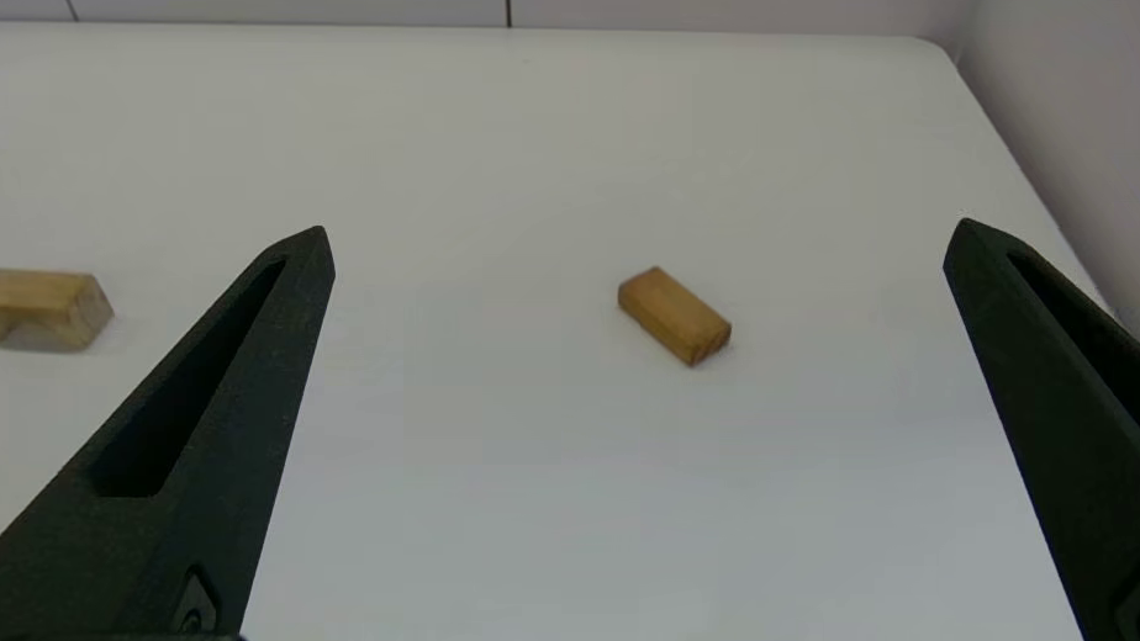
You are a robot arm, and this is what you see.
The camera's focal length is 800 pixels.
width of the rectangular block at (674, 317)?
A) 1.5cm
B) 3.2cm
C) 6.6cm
B

